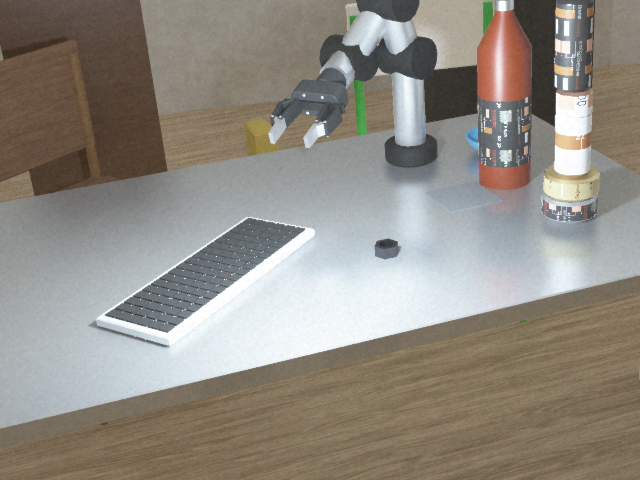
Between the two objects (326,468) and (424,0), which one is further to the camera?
(424,0)

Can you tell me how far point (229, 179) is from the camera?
1.796 metres

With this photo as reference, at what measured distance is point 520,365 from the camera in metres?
2.560

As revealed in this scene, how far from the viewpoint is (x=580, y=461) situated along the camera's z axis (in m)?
2.196

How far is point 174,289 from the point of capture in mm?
1386

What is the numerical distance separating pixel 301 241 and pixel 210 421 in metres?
1.070

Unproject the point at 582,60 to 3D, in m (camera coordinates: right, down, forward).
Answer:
(0.380, -0.260, 1.415)

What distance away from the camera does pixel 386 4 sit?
1615 mm

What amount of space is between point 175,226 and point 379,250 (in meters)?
0.373

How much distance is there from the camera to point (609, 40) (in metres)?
4.830

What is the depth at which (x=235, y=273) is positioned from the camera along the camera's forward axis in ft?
4.649

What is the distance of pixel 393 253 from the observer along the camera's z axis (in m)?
1.452

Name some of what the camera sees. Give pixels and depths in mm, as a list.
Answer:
- nut (386, 248): 1447 mm
- bottle (504, 102): 1581 mm

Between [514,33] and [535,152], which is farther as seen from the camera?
[535,152]

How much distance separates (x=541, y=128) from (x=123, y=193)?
0.809 meters

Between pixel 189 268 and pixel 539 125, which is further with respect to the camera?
pixel 539 125

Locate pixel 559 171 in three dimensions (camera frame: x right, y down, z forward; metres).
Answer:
(0.368, -0.105, 1.500)

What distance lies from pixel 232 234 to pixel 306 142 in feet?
0.619
